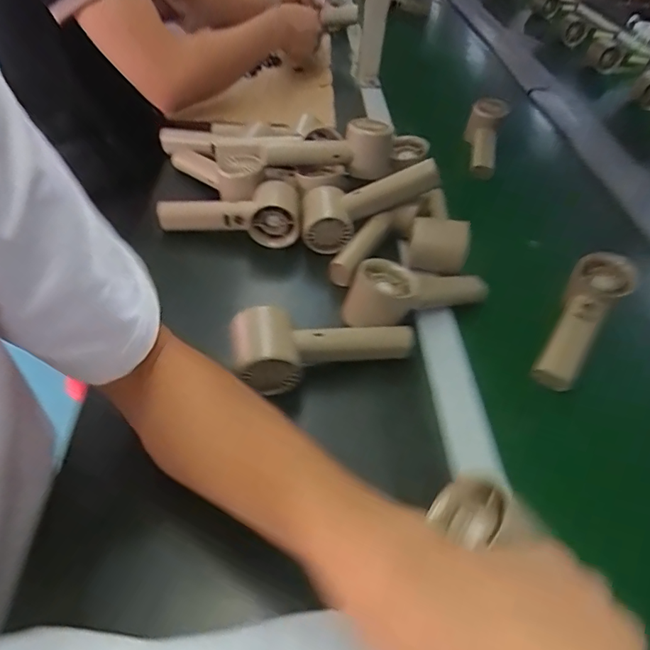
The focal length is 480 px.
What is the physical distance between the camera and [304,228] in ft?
1.787

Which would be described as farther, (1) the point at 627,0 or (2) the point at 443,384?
(1) the point at 627,0

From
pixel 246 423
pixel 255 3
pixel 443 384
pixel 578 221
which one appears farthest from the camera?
pixel 578 221

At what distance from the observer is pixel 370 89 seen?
918mm

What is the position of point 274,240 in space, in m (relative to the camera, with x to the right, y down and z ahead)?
(-0.059, -0.098, 0.561)

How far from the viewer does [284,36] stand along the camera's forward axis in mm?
865

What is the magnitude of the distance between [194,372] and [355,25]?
95.2 cm

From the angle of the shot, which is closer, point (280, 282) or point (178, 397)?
point (178, 397)

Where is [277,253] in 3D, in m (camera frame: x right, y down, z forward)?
(-0.055, -0.083, 0.564)

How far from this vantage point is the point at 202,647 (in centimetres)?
28.7

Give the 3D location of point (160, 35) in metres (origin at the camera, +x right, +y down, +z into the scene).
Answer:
(-0.241, -0.423, 0.708)

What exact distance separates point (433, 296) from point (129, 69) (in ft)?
1.884

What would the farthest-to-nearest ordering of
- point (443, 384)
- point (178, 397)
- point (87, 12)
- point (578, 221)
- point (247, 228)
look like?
point (578, 221) > point (87, 12) > point (247, 228) > point (443, 384) > point (178, 397)

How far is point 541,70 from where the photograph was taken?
3.559ft

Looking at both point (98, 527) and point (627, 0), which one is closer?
point (98, 527)

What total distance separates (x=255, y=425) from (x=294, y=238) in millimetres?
324

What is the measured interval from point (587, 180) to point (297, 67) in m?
0.594

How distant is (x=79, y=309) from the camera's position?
0.858 ft

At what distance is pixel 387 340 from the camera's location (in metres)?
0.430

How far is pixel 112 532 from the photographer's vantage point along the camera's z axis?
395 millimetres

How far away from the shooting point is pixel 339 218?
0.537 m

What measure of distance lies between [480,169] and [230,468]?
62.3 centimetres

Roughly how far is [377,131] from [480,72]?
1.051m
